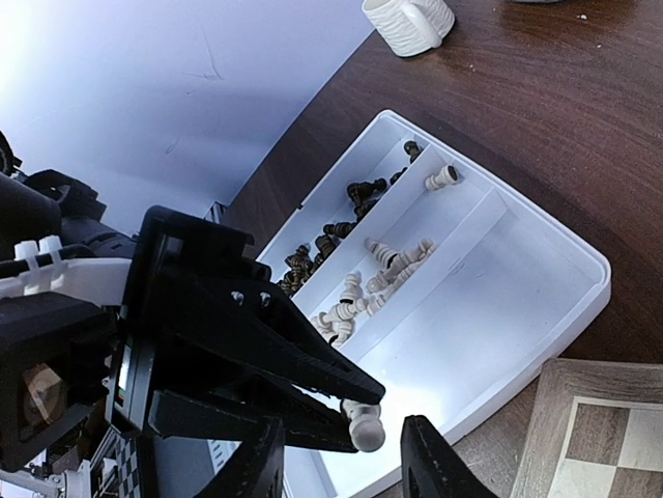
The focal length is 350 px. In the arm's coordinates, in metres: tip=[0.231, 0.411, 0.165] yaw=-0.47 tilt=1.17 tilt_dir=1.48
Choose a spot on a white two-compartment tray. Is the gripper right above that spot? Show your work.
White two-compartment tray: at (512, 285)
Going straight down, the gripper lands at: (374, 436)
Offset right in the image ~ 0.028 m
Offset up in the image ~ 0.095 m
Image right, in the arm's axes = (cos(yaw), sin(yaw)) = (cos(-0.47), sin(-0.47)) = (0.892, -0.453)
Image up, in the arm's axes = (-sin(yaw), cos(yaw)) = (0.453, 0.892)
Move = offset right * image right + offset up * image up = 0.028 * (0.892, -0.453) + 0.095 * (0.453, 0.892) = (0.068, 0.072) m
Target = tip + move = (0.231, 0.411) + (0.068, 0.072) = (0.299, 0.483) m
Length of the move = sqrt(0.068**2 + 0.072**2) = 0.099 m
Lined up (within 0.02 m)? 0.099 >= 0.02, so no
